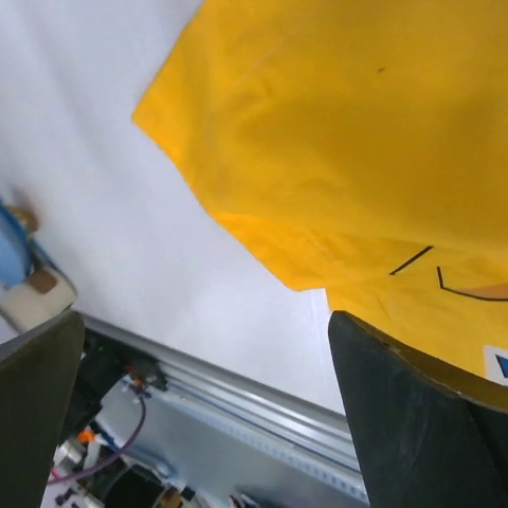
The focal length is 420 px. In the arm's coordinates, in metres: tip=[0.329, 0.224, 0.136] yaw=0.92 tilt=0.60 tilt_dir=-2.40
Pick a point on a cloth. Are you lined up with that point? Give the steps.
Cloth: at (367, 140)
Going straight down, the gripper lands at: (331, 168)
Gap right in the picture ≈ 0.014 m
Gap up in the picture ≈ 0.021 m
Picture right, in the arm's axes = (cos(yaw), sin(yaw)) = (cos(0.92), sin(0.92)) = (0.606, 0.796)
Picture up, in the arm's axes = (-sin(yaw), cos(yaw)) = (-0.796, 0.606)
Move = gap right × picture right + gap up × picture up = 0.014 × (0.606, 0.796) + 0.021 × (-0.796, 0.606) = (-0.008, 0.024) m
New position = tip + move = (0.329, 0.224) + (-0.008, 0.024) = (0.321, 0.248) m
Length of the move = √((-0.008)² + 0.024²) = 0.025 m
Lined up (within 0.02 m)? 0.025 ≥ 0.02, so no
